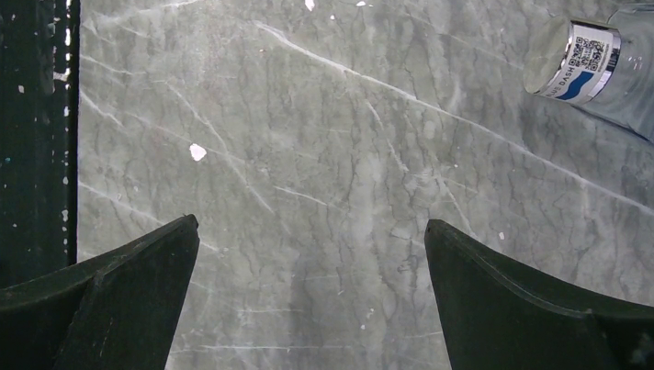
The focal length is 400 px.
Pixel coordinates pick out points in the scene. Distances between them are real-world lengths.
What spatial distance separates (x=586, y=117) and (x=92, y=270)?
0.246m

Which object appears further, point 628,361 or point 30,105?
point 30,105

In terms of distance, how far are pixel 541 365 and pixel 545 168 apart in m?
0.184

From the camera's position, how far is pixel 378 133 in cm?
22.7

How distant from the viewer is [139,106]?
230 millimetres

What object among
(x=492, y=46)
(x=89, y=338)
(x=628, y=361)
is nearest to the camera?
(x=628, y=361)

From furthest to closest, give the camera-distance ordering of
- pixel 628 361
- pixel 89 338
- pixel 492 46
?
1. pixel 492 46
2. pixel 89 338
3. pixel 628 361

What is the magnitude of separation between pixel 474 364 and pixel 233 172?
0.551 feet

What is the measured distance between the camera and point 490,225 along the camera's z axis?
229 mm

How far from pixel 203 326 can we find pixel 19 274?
0.116 metres

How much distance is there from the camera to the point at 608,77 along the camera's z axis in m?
0.156

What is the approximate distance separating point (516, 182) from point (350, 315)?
12.3 centimetres

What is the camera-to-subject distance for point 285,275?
0.235m

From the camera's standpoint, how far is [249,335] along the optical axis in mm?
238

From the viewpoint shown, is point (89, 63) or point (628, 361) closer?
point (628, 361)

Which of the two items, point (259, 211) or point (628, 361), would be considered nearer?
point (628, 361)

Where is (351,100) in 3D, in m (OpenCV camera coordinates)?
(0.014, -0.048, 0.226)

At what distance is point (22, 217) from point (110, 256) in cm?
18.3

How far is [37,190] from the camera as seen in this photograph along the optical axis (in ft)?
0.770

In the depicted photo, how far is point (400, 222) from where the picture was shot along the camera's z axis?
23.1cm

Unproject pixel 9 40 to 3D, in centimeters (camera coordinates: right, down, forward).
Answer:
(-18.6, -8.4, 22.8)

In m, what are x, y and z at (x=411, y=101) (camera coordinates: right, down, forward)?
(0.048, -0.047, 0.225)

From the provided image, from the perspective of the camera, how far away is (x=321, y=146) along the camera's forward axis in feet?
0.750
